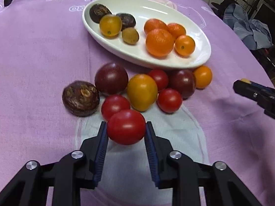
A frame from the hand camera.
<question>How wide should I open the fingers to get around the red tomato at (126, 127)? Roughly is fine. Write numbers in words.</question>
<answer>Three centimetres</answer>
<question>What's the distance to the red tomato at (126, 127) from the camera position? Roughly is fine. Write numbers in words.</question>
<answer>Eleven centimetres</answer>
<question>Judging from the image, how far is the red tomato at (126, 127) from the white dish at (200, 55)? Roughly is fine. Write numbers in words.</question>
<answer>Twenty-two centimetres</answer>
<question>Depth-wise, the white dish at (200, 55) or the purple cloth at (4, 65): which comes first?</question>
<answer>The purple cloth</answer>
